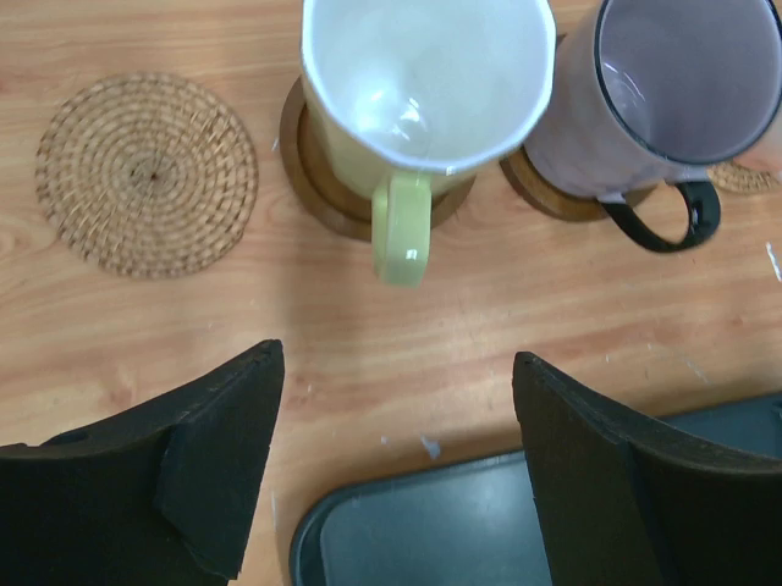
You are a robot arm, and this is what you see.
From the wrist camera's view, on which side of the gripper, left or right, could another object sit without sharing the cup seen at (668, 84)'s side?
[1] left
[2] right
-> 1
In the camera's view, which direction should the gripper travel to get farther from the cup seen at (668, 84), left or right?
[1] left
[2] right
-> 1
